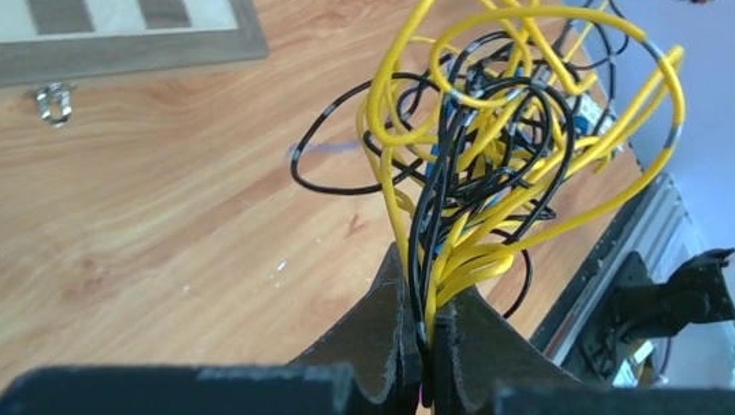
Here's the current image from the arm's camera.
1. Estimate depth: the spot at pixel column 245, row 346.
Around 40.5 cm
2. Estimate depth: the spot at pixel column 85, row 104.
Around 37.3 cm
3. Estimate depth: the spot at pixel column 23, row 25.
Around 33.8 cm
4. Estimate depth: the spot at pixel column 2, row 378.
Around 32.1 cm
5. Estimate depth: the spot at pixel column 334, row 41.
Around 50.8 cm
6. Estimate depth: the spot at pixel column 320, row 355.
Around 8.2 cm
